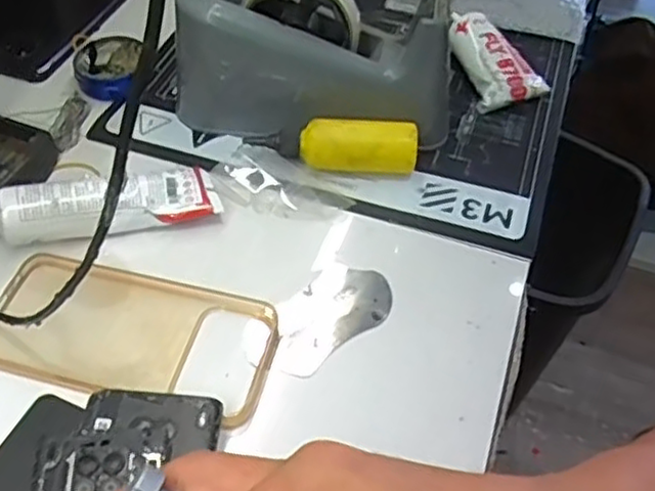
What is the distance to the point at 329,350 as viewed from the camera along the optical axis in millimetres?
422

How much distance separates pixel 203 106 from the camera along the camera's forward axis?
0.546 meters

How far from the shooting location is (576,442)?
1244 mm

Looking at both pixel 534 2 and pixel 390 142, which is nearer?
pixel 390 142

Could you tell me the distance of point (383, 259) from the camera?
46.8 centimetres

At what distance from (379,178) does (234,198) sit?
0.105 m

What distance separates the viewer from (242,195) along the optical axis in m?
0.497

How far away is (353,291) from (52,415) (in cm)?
19.3

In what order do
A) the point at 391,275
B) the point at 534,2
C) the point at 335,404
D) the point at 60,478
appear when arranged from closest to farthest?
the point at 60,478, the point at 335,404, the point at 391,275, the point at 534,2

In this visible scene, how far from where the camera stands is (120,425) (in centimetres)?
36.9

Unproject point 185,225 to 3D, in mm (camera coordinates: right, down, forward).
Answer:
(-97, -14, 480)

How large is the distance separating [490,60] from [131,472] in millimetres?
417

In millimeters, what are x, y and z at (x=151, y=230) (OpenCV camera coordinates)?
(-119, -10, 472)

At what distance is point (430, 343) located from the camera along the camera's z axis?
433mm

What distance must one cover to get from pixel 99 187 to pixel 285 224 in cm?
12.6

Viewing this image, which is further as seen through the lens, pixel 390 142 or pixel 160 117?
pixel 160 117

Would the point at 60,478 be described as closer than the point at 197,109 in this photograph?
Yes

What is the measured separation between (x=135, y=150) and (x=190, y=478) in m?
0.327

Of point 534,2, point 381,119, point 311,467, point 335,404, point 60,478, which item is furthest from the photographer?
point 534,2

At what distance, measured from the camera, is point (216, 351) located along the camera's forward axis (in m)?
0.415

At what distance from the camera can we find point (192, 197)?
475mm

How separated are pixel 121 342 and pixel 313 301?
0.395ft

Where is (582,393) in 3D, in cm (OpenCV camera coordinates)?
(46.6, 27.0, 131.6)
